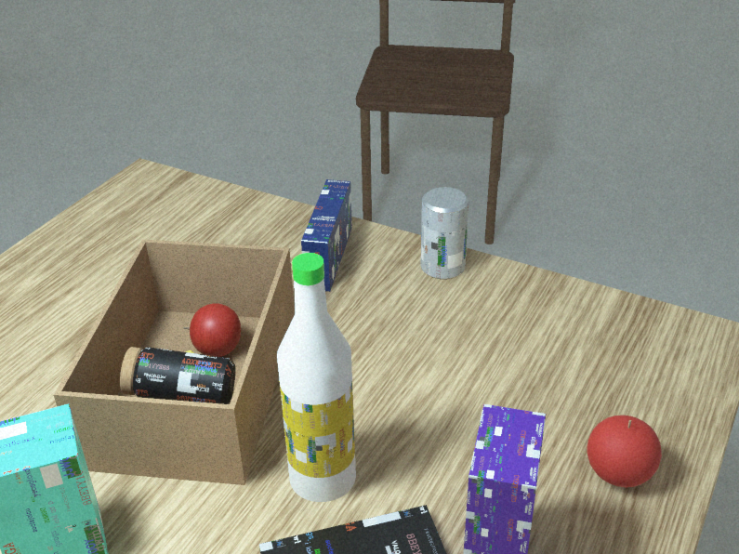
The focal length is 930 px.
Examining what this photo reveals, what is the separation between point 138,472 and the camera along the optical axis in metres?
1.064

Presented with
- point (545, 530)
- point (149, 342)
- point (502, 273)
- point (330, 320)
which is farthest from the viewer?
point (502, 273)

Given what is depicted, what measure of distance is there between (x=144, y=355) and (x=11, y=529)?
0.819 ft

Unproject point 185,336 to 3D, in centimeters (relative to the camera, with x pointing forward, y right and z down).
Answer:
(126.0, -24.9, 8.1)

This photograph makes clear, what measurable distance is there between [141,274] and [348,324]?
11.21 inches

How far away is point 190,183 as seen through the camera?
1592 millimetres

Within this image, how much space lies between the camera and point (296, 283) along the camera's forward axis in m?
0.887

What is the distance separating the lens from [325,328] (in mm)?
915

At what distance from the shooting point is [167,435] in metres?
1.020

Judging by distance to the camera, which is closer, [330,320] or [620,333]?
[330,320]

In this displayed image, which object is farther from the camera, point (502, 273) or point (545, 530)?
point (502, 273)

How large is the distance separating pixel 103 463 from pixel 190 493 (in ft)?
0.353

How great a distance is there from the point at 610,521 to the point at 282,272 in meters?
0.493

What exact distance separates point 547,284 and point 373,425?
37.5 cm

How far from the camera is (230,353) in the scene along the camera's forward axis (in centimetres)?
123.1

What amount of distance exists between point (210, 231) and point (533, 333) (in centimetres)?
53.9

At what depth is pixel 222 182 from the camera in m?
1.592

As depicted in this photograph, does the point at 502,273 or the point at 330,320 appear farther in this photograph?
the point at 502,273

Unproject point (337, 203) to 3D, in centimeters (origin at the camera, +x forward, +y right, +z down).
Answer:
(137.0, -4.7, -10.9)

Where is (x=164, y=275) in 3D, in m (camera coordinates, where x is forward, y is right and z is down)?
(1.267, -0.279, -0.002)

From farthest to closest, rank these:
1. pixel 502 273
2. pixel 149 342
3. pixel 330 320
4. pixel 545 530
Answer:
1. pixel 502 273
2. pixel 149 342
3. pixel 545 530
4. pixel 330 320

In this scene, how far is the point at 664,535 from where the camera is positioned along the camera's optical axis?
988mm

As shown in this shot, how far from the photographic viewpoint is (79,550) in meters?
0.944
